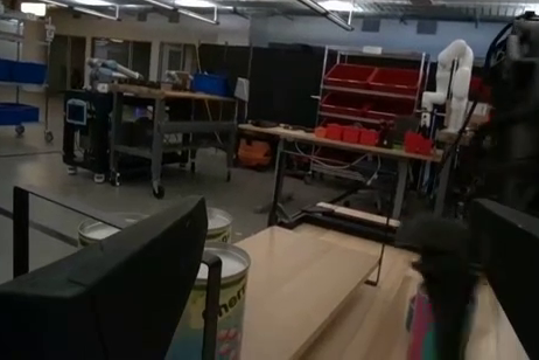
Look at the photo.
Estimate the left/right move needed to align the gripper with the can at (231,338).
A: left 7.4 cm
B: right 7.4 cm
A
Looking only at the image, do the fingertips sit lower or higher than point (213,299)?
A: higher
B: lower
A
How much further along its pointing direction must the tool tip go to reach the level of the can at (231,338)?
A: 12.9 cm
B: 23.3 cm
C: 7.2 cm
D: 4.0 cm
A
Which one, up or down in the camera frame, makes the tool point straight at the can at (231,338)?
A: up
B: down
B
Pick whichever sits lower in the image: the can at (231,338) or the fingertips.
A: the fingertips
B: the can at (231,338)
B
